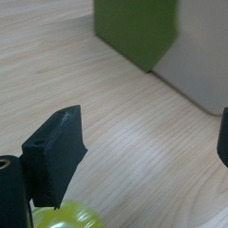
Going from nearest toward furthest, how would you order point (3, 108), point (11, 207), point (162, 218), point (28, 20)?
point (11, 207)
point (162, 218)
point (3, 108)
point (28, 20)

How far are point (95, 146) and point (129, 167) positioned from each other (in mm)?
36

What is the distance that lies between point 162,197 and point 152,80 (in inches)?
5.67

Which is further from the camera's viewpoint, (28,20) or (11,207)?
(28,20)

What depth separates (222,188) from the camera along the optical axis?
0.164 metres

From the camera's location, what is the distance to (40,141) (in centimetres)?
7.1

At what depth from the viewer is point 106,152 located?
0.184 m

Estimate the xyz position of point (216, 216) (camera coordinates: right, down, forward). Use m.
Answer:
(0.078, 0.079, 0.150)

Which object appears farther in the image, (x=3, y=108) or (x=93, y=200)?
(x=3, y=108)

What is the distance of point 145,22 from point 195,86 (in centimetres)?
8.8

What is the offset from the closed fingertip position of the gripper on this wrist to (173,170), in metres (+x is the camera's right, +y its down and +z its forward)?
(0.032, 0.041, 0.062)

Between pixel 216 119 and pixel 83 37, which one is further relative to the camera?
pixel 83 37

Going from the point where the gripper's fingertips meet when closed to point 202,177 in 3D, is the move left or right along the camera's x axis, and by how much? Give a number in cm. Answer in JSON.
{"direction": "right", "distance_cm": 5.6}

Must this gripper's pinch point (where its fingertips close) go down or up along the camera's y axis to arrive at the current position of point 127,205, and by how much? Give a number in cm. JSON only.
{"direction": "down", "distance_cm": 6.1}

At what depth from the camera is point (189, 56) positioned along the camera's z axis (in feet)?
0.666

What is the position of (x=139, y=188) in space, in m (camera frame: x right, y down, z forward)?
(0.020, 0.060, 0.163)

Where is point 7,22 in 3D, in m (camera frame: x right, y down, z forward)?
(-0.164, -0.142, 0.332)

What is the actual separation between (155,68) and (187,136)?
0.096 metres

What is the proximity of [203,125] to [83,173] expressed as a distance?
0.424ft

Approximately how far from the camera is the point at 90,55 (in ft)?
0.930

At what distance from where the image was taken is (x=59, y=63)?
268mm

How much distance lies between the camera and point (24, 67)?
259 mm

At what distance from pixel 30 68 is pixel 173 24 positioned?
17.2 cm

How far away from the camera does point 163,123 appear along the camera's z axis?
20.9cm

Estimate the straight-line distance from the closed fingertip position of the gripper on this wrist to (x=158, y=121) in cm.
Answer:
10.2

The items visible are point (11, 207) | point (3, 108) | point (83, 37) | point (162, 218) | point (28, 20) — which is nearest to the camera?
point (11, 207)

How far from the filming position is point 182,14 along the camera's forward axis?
0.186m
